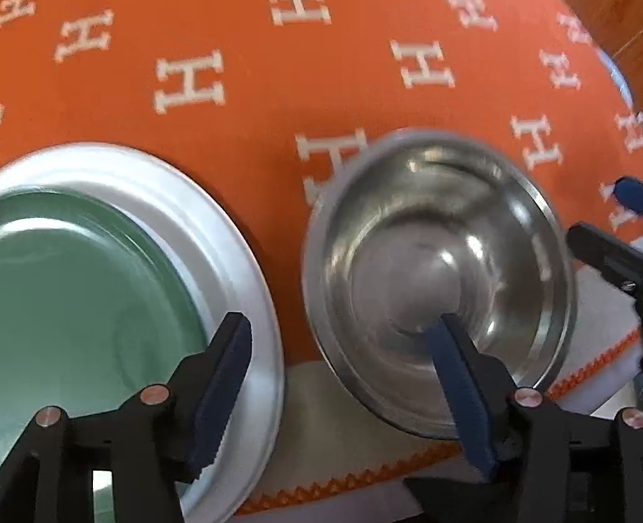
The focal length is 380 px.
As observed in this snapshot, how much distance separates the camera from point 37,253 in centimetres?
15.6

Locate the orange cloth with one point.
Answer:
(246, 52)

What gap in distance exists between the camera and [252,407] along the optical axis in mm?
172

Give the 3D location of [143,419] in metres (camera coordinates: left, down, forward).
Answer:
(0.038, 0.034, 0.071)

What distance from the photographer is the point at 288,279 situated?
206 millimetres

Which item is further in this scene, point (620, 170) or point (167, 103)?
point (620, 170)

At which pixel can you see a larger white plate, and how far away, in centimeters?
[221,226], 18.7 centimeters

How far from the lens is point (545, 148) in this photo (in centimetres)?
26.5

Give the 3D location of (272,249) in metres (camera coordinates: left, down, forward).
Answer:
(0.027, -0.006, 0.208)

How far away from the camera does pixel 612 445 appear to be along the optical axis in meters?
0.060

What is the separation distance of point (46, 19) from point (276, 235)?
0.277 meters

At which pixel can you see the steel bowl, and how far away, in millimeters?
(439, 276), 217 millimeters

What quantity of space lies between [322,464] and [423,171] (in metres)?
0.166

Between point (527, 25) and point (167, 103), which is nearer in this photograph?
point (167, 103)

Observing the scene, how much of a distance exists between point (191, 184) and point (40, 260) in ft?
0.301

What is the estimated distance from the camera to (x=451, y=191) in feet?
0.677

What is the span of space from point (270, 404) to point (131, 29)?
272 millimetres

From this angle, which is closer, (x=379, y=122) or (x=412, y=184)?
(x=412, y=184)

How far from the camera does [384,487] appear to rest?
189 millimetres

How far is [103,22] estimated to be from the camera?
0.220 meters

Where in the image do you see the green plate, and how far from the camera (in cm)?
[53,314], 16.0 cm
